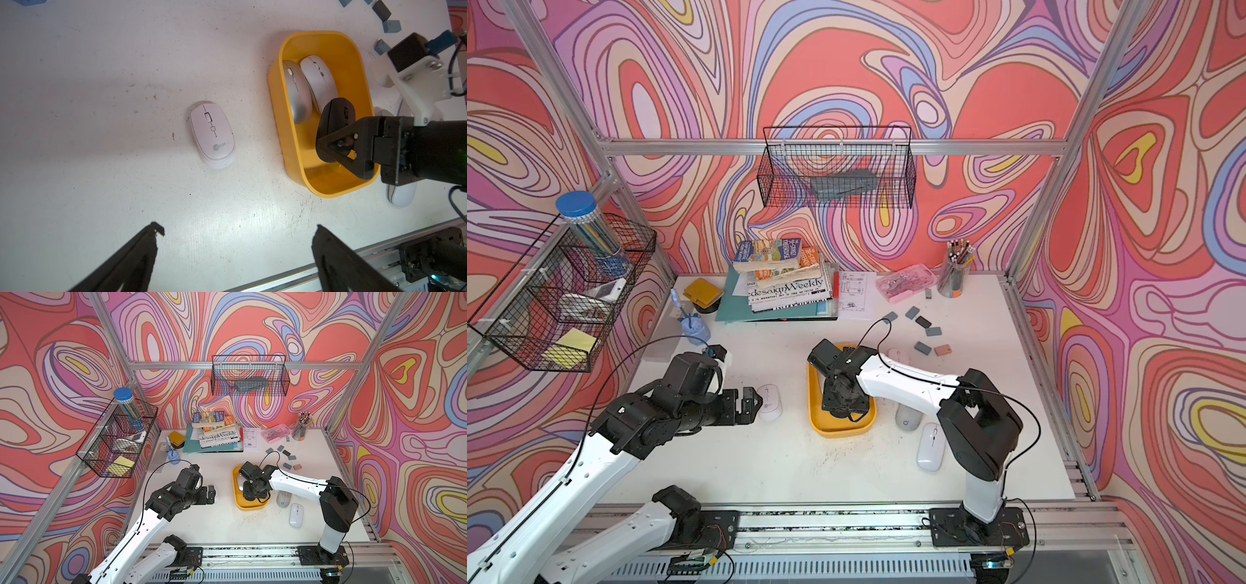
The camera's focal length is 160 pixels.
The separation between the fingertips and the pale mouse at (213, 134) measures 16.5 centimetres.
